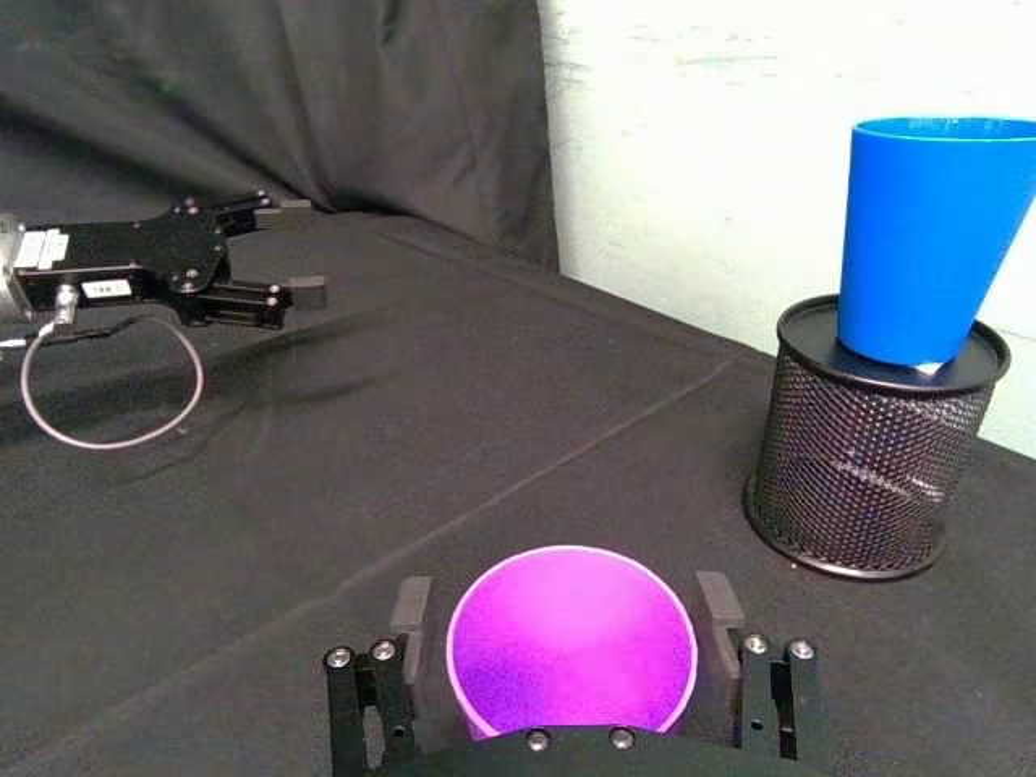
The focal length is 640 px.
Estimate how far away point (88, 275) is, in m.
0.326
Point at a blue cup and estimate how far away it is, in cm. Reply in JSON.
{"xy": [941, 186], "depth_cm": 20.1}
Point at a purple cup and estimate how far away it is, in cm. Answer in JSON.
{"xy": [570, 635], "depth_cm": 17.3}
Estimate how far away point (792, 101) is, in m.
0.643
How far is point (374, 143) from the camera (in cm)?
75.1
